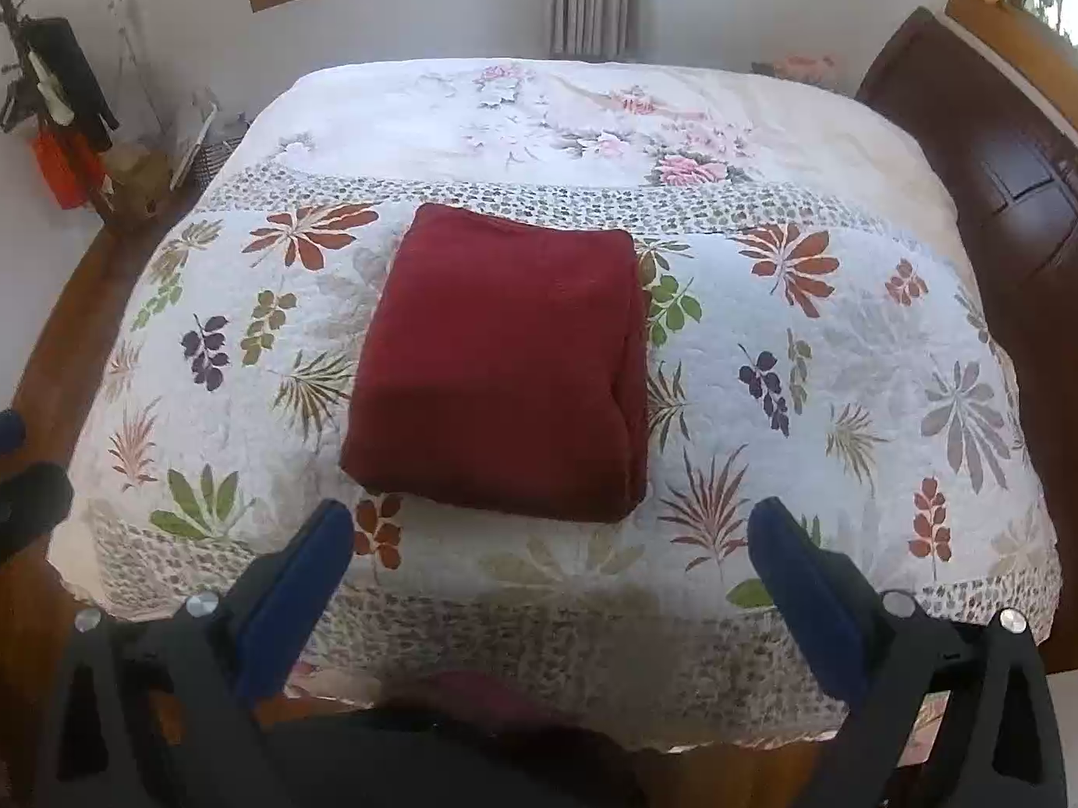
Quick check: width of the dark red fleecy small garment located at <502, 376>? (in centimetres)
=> 23.1 centimetres
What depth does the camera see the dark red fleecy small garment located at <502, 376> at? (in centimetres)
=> 36.3 centimetres
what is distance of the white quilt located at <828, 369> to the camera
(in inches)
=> 19.4 inches
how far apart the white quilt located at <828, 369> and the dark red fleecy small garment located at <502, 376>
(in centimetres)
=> 38.0 centimetres
